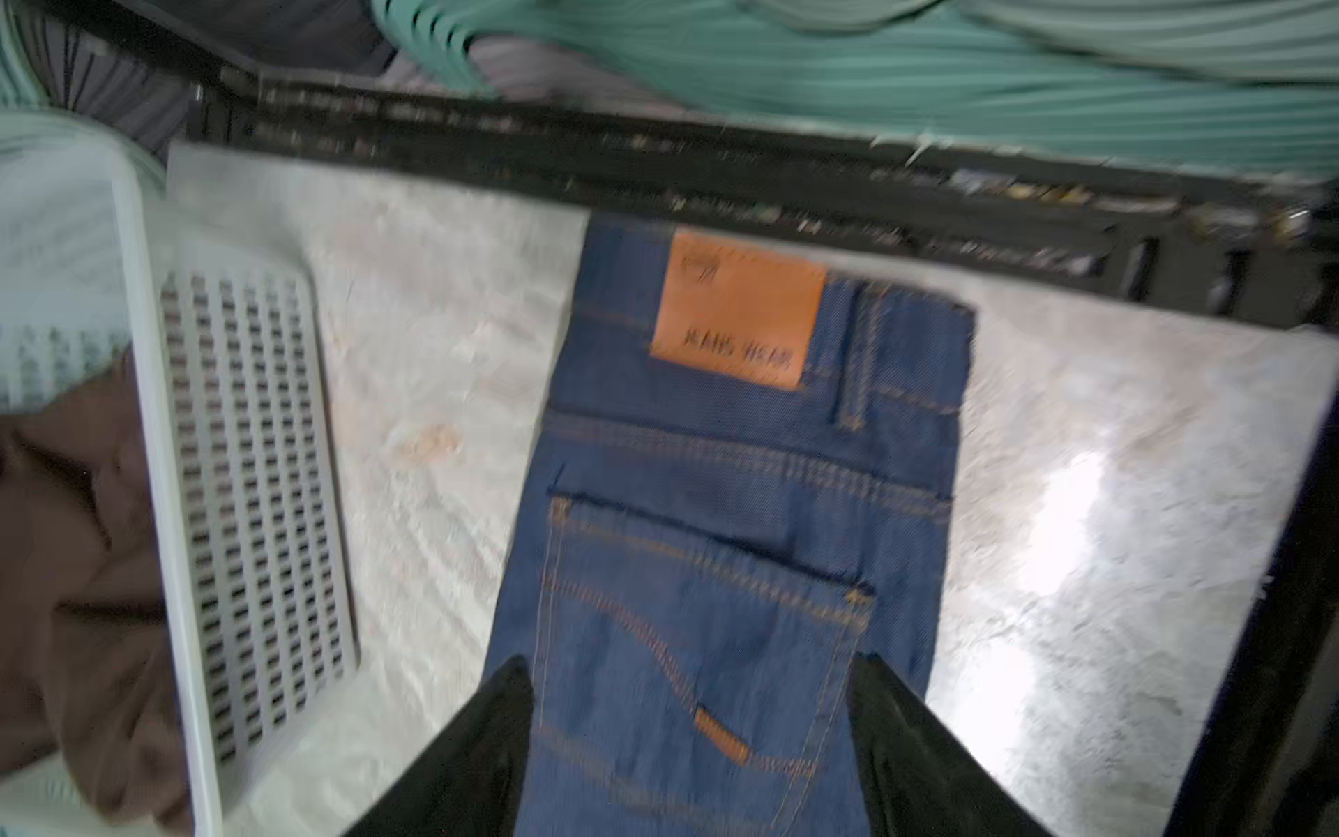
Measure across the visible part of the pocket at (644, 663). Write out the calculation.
True size ≈ 16.7 cm
Edges: (536, 628), (832, 724)
Apparent size = √((832 − 536)² + (724 − 628)²) = 311 px
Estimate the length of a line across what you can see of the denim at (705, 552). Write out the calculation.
True size ≈ 22.4 cm
Edges: (518, 515), (939, 599)
Apparent size = √((939 − 518)² + (599 − 515)²) = 429 px
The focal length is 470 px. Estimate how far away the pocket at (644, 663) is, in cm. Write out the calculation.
Distance from the camera = focal length × true size ÷ apparent size = 470 × 16.7 ÷ 311 = 25.2 cm
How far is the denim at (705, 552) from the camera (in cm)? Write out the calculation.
Distance from the camera = focal length × true size ÷ apparent size = 470 × 22.4 ÷ 429 = 24.5 cm
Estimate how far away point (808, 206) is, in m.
0.23
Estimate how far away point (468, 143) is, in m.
0.29
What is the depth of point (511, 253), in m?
0.28
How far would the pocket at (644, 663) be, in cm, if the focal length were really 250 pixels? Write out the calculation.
Distance from the camera = focal length × true size ÷ apparent size = 250 × 16.7 ÷ 311 = 13.4 cm
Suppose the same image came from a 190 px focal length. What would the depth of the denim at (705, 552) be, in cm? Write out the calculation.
Distance from the camera = focal length × true size ÷ apparent size = 190 × 22.4 ÷ 429 = 9.9 cm
